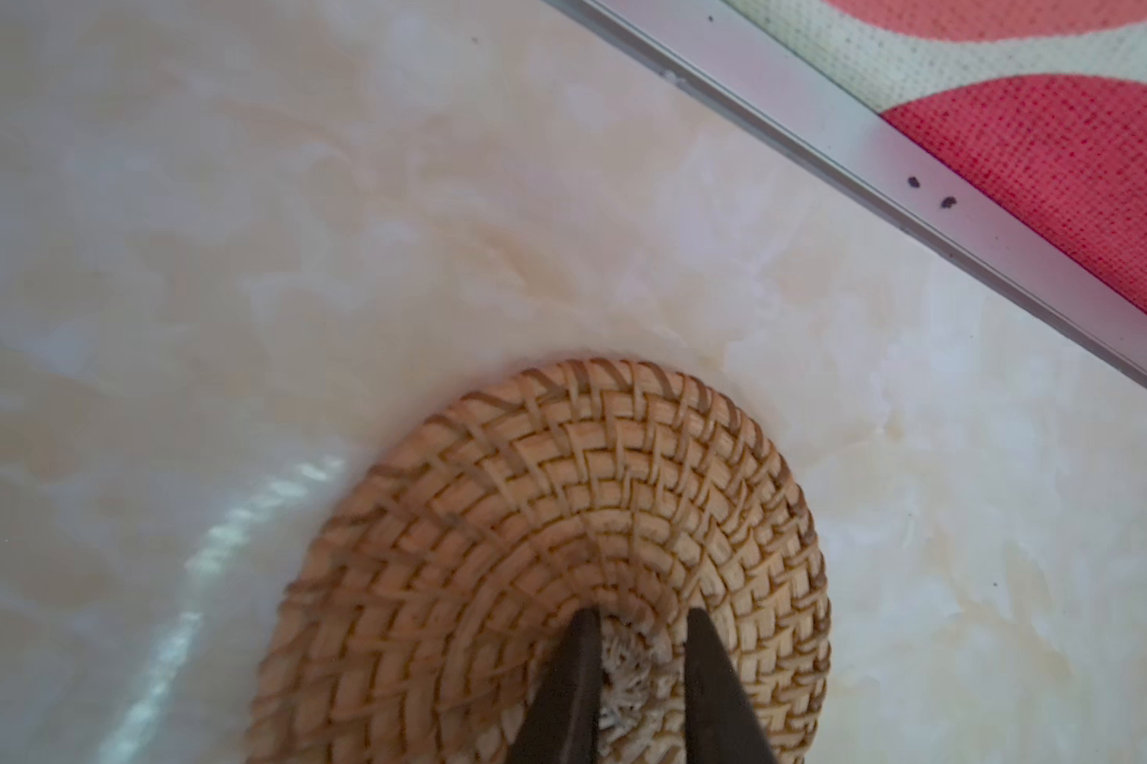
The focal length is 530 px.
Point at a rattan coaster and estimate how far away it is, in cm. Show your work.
Location: (593, 483)
Edge pixels: (288, 588), (825, 582)
Apparent span = sqrt((825 - 288)^2 + (588 - 582)^2) = 537 px
Physical span: about 10.3 cm
Distance from the camera = focal length * physical span / apparent span = 530 * 10.3 / 537 = 10.2 cm
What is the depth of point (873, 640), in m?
0.130
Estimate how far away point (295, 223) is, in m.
0.087
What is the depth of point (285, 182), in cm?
8.7
